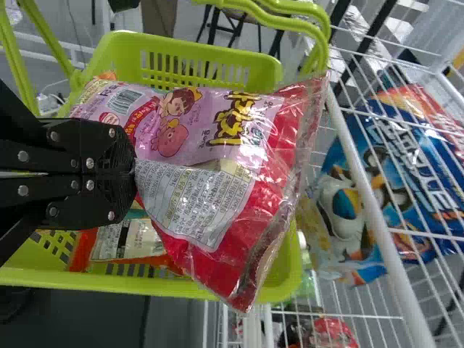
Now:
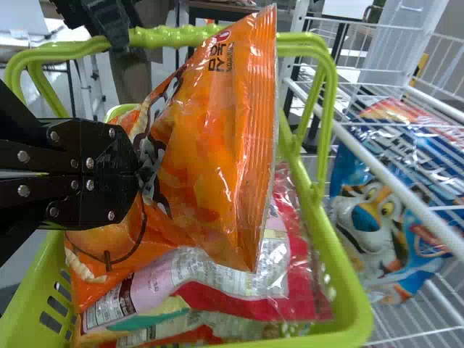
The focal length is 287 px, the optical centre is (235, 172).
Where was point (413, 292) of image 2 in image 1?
[367, 281]
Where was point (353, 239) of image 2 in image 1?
[327, 220]
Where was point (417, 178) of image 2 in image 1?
[408, 181]
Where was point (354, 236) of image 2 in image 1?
[330, 218]
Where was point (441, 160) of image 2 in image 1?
[440, 169]
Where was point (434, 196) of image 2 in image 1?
[416, 204]
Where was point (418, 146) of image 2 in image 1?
[422, 147]
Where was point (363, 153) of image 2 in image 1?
[350, 150]
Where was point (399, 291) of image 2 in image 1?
[355, 277]
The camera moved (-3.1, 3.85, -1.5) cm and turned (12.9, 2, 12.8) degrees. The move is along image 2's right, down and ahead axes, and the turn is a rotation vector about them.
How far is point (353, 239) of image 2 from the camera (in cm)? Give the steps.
In image 1: (327, 220)
Lens distortion: small
With the camera's turn undone = (327, 220) rotated by (-12.9, -2, -12.8) degrees = (337, 266)
Disparity in y = 266 - 239 = 27 px
Pixels from centre = 266 - 172 = 94 px
Depth = (focal length × move down - pixels from centre × move ahead) / disparity = (287 × 3.85 - 94 × (-1.5)) / 27 = (1104.95 - (-141)) / 27 = 1245.95 / 27 = 46.1 cm
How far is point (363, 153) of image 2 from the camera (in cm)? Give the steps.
In image 1: (350, 150)
Lens distortion: small
With the camera's turn undone = (350, 150) rotated by (-12.9, -2, -12.8) degrees = (338, 191)
Disparity in y = 191 - 153 = 38 px
Pixels from centre = 191 - 172 = 19 px
Depth = (focal length × move down - pixels from centre × move ahead) / disparity = (287 × 3.85 - 19 × (-1.5)) / 38 = (1104.95 - (-28.5)) / 38 = 1133.45 / 38 = 29.8 cm
